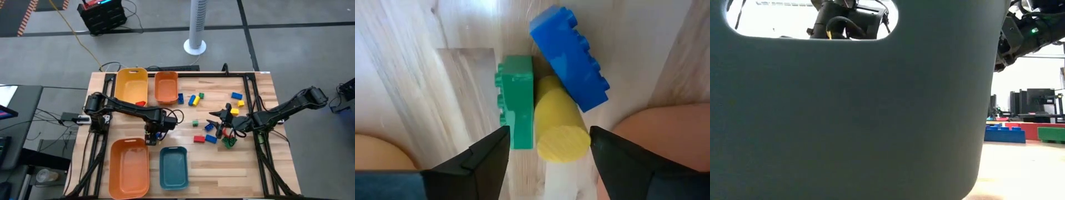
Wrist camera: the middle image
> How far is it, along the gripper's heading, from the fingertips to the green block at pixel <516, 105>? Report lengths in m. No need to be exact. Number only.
0.01
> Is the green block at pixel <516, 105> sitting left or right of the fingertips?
left
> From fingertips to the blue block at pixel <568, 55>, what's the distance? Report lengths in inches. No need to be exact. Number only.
2
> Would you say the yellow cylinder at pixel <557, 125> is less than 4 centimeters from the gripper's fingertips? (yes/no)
Yes
